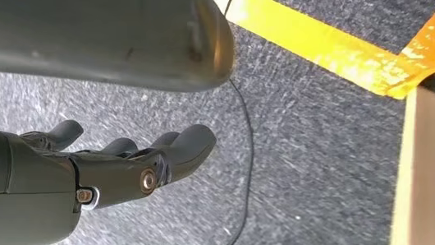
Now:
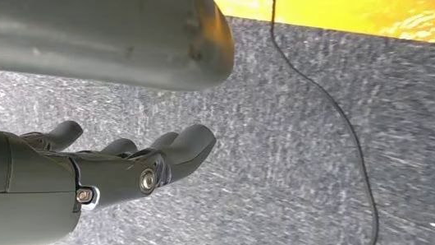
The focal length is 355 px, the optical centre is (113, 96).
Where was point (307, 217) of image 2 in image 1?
[209, 192]
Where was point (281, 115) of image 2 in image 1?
[212, 104]
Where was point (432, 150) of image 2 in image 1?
[315, 162]
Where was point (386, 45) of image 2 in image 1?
[309, 69]
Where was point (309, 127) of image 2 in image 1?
[232, 119]
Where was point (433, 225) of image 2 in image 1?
[297, 218]
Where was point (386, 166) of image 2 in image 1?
[279, 166]
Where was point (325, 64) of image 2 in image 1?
[259, 70]
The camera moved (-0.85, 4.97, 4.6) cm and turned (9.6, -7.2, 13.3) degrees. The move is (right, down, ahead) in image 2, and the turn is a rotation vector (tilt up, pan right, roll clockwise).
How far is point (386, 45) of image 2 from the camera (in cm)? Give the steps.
In image 1: (309, 69)
Lens distortion: small
Without the rotation = (309, 69) rotated by (-9.6, 7.2, -13.3) degrees = (364, 75)
Disparity in y = 75 - 45 = 30 px
Pixels from centre = 75 - 96 = -21 px
Depth = (focal length × move down - pixels from centre × move ahead) / disparity = (355 × 4.97 - (-21) × 4.6) / 30 = (1764.35 - (-96.6)) / 30 = 1860.95 / 30 = 62.0 cm
